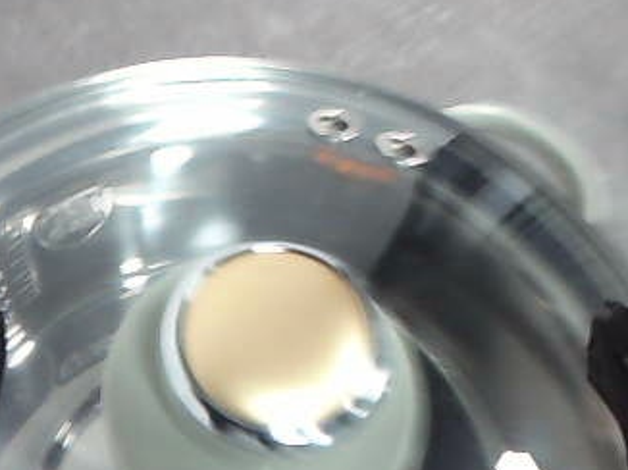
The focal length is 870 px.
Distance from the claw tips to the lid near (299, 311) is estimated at five centimetres.
